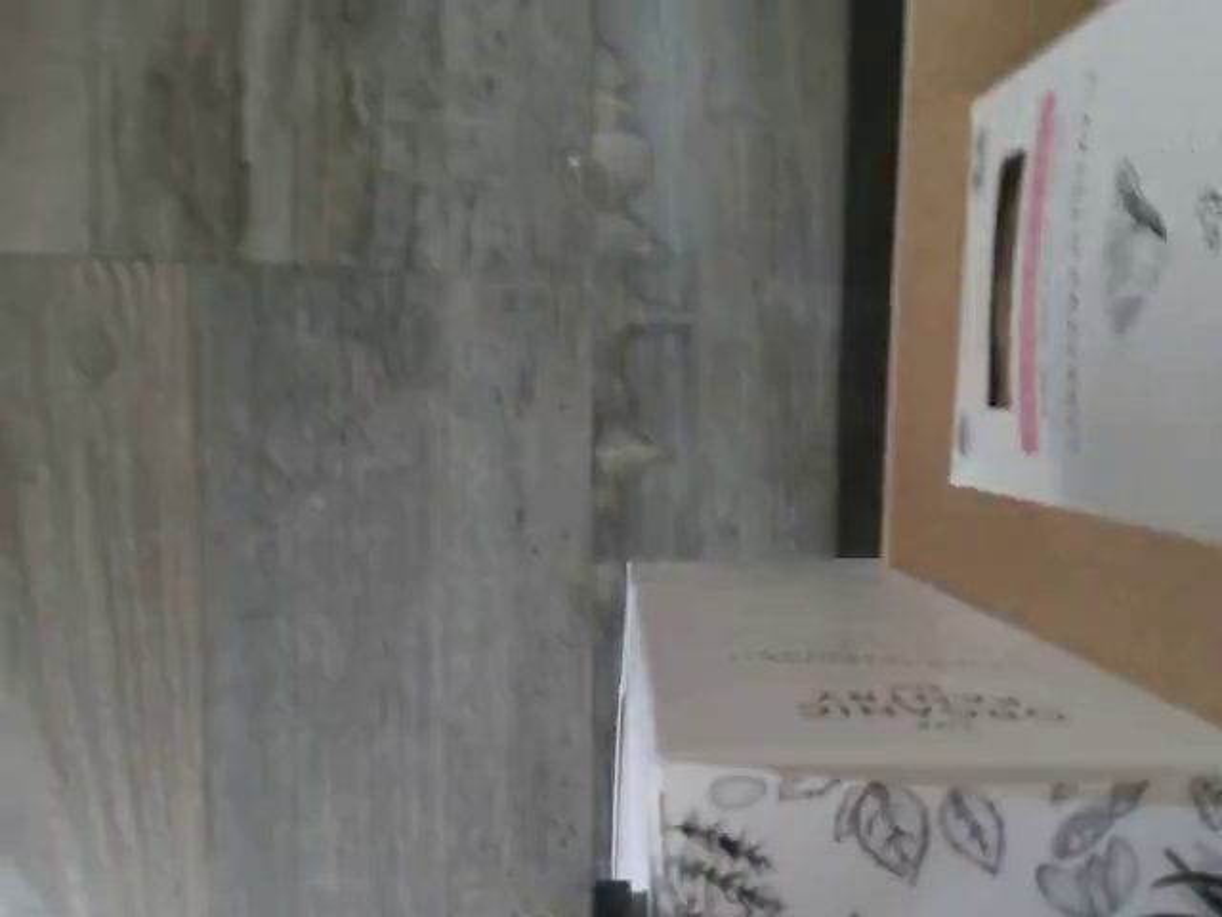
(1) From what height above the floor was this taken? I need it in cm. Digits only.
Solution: 43.0
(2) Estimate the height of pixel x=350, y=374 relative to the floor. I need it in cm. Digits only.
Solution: 0.0
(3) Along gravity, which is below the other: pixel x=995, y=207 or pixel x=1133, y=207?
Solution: pixel x=995, y=207
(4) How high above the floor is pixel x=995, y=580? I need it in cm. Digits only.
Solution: 7.2
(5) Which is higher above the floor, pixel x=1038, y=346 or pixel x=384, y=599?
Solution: pixel x=1038, y=346
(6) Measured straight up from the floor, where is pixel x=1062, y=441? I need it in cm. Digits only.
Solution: 15.1
